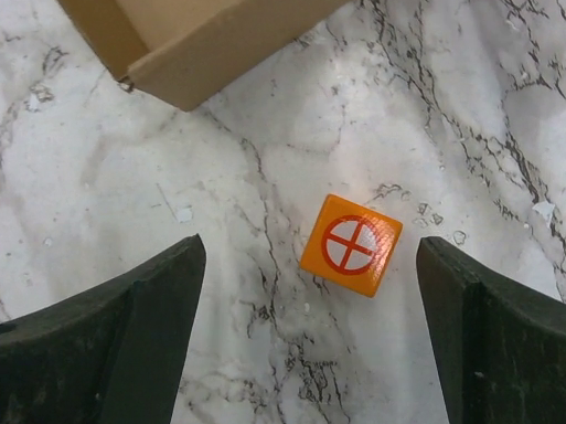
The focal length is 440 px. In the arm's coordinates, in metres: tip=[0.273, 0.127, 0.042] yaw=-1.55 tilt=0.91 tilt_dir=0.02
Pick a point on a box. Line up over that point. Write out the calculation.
Box: pixel (179, 6)
Spot straight below the gripper: (309, 243)
Offset right in the image ≈ -0.055 m
Offset up in the image ≈ 0.096 m
Image right, in the arm's axes = (cos(yaw), sin(yaw)) = (cos(-1.55), sin(-1.55)) = (0.021, -1.000)
Image up, in the arm's axes = (-sin(yaw), cos(yaw)) = (1.000, 0.021)
Move = offset right × image right + offset up × image up = -0.055 × (0.021, -1.000) + 0.096 × (1.000, 0.021) = (0.095, 0.057) m
New position = tip + move = (0.273, 0.127) + (0.095, 0.057) = (0.368, 0.184) m
Length of the move = √(0.095² + 0.057²) = 0.111 m
Lined up already (within 0.02 m)? 0.111 ≥ 0.02, so no
